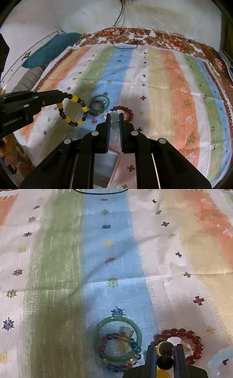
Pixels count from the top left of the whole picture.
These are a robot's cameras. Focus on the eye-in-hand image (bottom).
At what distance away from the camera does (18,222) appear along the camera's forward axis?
49.2 cm

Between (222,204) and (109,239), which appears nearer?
(109,239)

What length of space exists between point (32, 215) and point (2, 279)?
0.216 metres

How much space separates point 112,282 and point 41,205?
1.128 ft

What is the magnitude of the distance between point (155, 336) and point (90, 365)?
0.354ft

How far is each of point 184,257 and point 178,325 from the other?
0.531 ft

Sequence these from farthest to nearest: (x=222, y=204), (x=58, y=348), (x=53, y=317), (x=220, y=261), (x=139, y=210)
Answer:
1. (x=222, y=204)
2. (x=139, y=210)
3. (x=220, y=261)
4. (x=53, y=317)
5. (x=58, y=348)

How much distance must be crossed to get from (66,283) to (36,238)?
159mm

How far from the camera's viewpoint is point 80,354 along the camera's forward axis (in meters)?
0.289

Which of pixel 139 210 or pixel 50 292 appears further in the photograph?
pixel 139 210

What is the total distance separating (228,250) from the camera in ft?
1.477

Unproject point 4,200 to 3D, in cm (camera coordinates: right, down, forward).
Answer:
(-37.0, -26.5, 57.1)

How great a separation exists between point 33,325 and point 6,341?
0.053 metres

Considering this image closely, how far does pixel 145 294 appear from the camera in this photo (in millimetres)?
358

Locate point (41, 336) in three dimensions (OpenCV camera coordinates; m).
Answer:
(-0.119, 0.078, 0.304)

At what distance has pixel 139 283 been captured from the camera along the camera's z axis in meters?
0.373

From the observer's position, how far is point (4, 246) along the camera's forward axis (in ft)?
1.428

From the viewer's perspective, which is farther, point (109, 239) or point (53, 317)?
point (109, 239)

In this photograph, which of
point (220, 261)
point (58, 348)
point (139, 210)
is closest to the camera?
point (58, 348)

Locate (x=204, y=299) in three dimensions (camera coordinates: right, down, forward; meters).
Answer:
(0.156, 0.027, 0.352)

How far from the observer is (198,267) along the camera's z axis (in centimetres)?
40.3

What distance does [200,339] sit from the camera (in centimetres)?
29.8

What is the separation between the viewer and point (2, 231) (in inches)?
18.52
